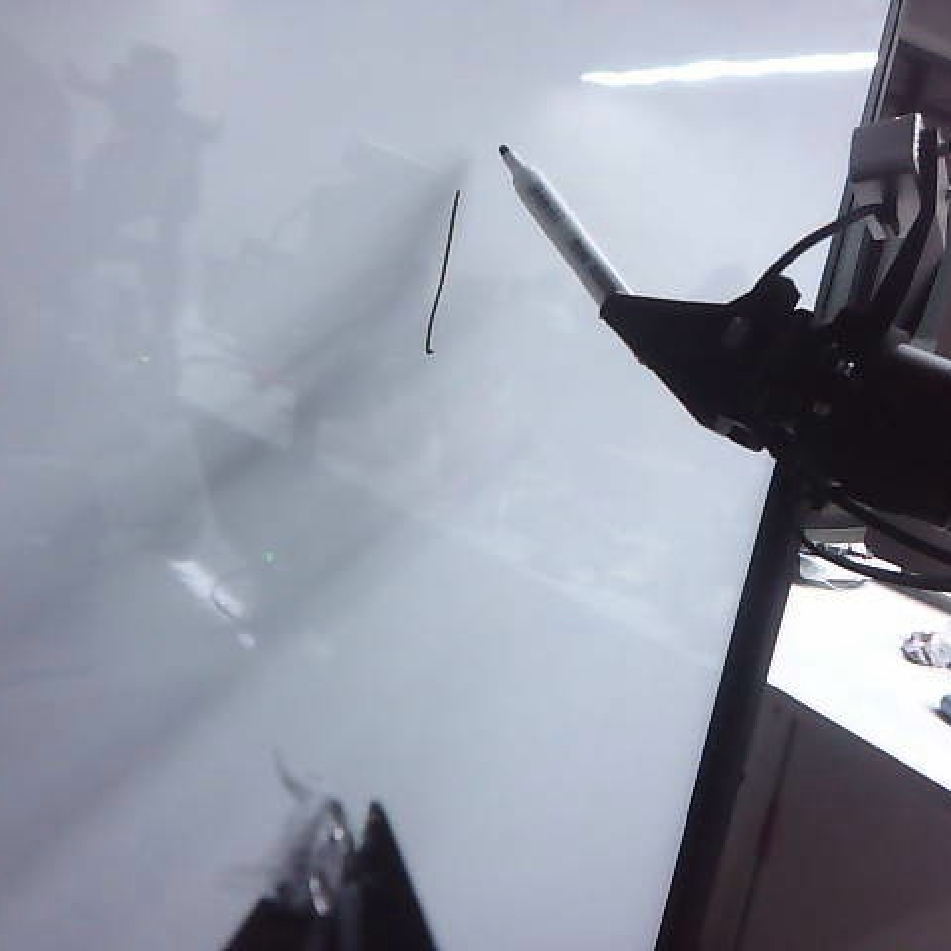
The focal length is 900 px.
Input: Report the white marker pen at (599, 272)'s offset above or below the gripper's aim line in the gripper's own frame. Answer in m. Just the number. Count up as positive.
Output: -0.037
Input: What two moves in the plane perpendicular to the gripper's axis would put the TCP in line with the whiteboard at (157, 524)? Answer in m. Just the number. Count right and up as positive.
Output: -0.120, -0.137
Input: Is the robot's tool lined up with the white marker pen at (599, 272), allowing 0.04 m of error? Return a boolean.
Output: false
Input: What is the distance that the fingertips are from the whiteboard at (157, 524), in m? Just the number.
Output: 0.335
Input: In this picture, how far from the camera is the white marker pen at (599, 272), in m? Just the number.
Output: 0.409
